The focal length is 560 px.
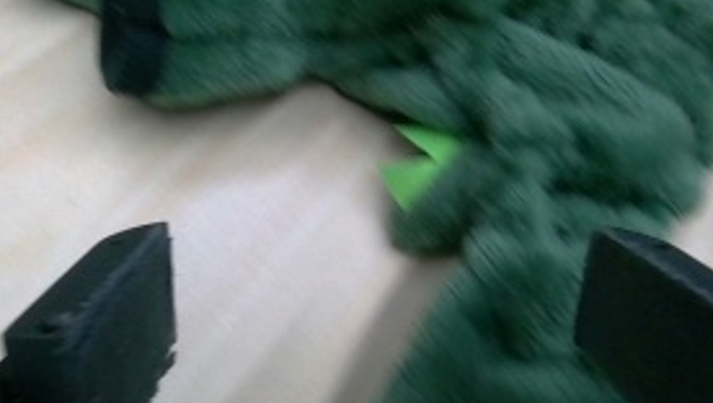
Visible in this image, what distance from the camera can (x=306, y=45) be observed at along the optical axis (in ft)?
0.521

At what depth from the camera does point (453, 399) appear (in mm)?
109

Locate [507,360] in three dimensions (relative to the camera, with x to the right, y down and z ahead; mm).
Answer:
(30, 32, 114)

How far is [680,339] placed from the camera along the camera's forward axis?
0.075 m

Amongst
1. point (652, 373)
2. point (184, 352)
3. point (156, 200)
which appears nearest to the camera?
point (652, 373)

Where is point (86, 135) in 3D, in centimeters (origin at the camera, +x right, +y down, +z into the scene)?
(-7.9, -1.9, 16.1)

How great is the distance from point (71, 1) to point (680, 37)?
201 millimetres

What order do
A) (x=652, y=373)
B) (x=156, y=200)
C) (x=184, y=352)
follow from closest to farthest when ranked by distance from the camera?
(x=652, y=373) < (x=184, y=352) < (x=156, y=200)

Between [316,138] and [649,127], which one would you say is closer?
[649,127]

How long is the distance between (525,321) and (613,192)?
6.0 cm

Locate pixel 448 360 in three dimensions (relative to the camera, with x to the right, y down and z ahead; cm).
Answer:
(1.8, 3.2, 11.2)

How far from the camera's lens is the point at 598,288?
0.300 ft

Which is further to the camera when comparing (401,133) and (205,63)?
(401,133)

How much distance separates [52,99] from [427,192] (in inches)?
4.54

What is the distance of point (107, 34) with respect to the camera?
144mm

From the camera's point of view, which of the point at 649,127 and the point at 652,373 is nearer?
the point at 652,373

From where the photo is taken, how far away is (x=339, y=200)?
0.528 ft

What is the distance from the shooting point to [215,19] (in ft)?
0.467

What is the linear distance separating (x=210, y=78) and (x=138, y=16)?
0.075 ft

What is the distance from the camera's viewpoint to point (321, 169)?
166mm

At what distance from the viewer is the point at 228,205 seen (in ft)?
0.507

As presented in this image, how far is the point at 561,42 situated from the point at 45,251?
15.2 centimetres

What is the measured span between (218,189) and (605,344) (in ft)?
0.350
